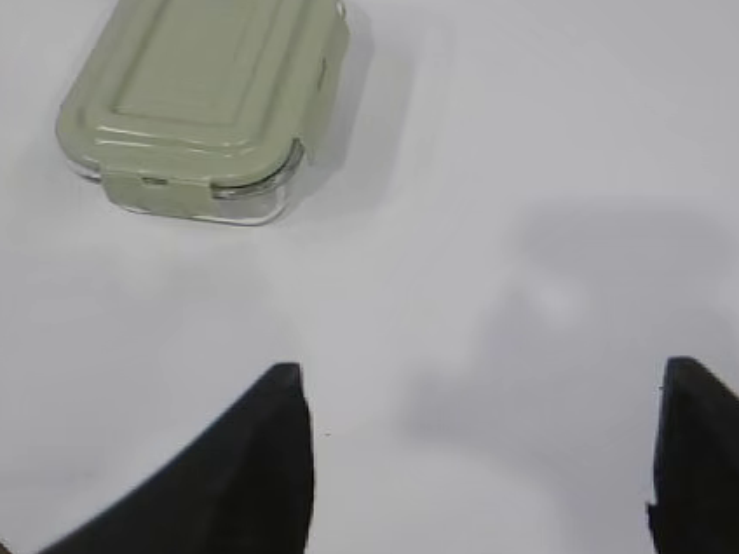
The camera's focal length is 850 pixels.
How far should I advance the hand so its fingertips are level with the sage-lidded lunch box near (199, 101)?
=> Roughly 26.6 centimeters ahead of the tips.
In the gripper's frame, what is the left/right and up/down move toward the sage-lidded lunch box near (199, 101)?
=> The alignment correction needed for the sage-lidded lunch box near (199, 101) in the gripper frame is 11.6 centimeters to the left and 2.6 centimeters down.
